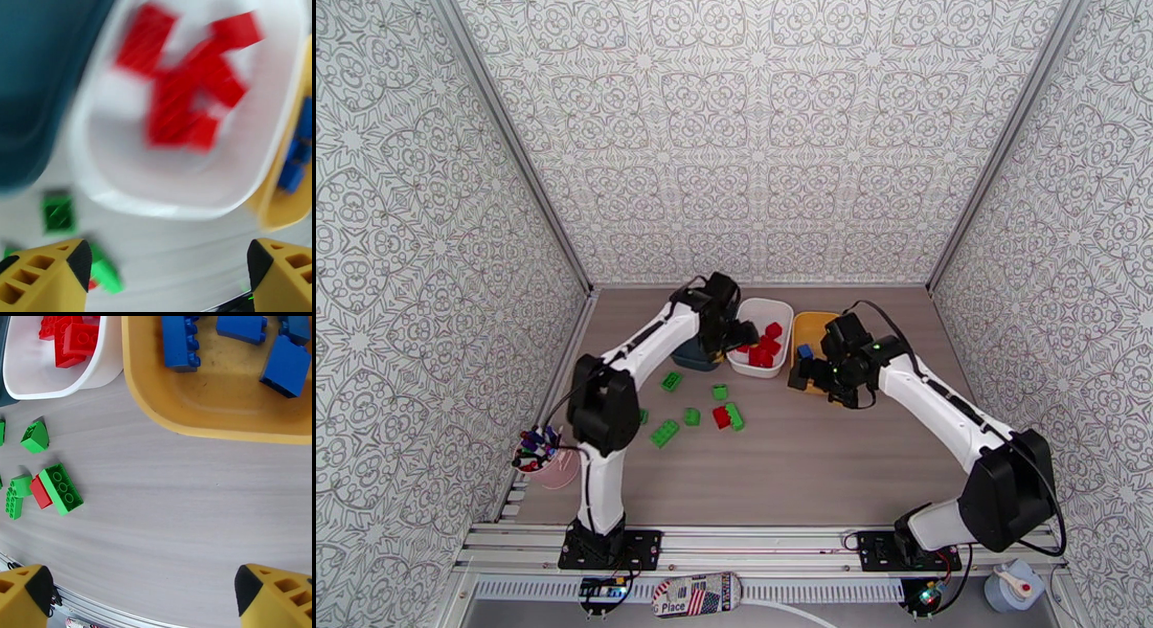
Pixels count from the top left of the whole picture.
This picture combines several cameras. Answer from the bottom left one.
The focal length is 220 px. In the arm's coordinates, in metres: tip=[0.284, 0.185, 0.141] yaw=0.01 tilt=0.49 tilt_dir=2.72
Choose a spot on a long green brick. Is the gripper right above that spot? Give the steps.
Long green brick: at (62, 488)
Where the gripper would land: (208, 490)
Error right in the image ≈ -0.177 m
Error up in the image ≈ -0.018 m
Image right, in the arm's axes = (cos(yaw), sin(yaw)) = (cos(0.01), sin(0.01)) = (1.000, 0.010)
Image up, in the arm's axes = (-sin(yaw), cos(yaw)) = (-0.010, 1.000)
Move = error right × image right + error up × image up = -0.177 × (1.000, 0.010) + (-0.018) × (-0.010, 1.000) = (-0.177, -0.020) m
New position = tip + move = (0.284, 0.185) + (-0.177, -0.020) = (0.107, 0.165) m
Distance to move = √((-0.177)² + (-0.020)²) = 0.178 m
Lined up (within 0.02 m)? 0.178 ≥ 0.02, so no
